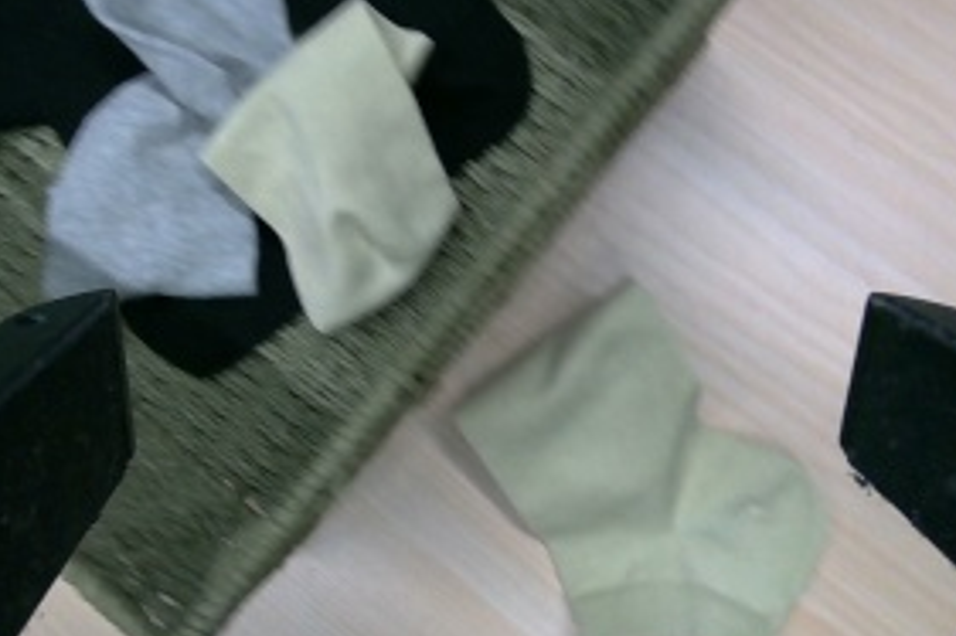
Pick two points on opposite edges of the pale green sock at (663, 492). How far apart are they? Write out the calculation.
Real size ≈ 8.1 cm
Opposite edges: (555, 562), (744, 441)
Apparent size = √((744 - 555)² + (562 - 441)²) = 224 px
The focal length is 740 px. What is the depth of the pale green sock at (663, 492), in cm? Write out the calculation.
Distance from the camera = focal length · real size / apparent size = 740 · 8.1 / 224 = 26.8 cm
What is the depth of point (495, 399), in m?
0.274
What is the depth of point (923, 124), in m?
0.274
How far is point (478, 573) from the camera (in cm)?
26.8
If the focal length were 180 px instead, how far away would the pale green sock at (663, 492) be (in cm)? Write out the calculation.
Distance from the camera = focal length · real size / apparent size = 180 · 8.1 / 224 = 6.5 cm
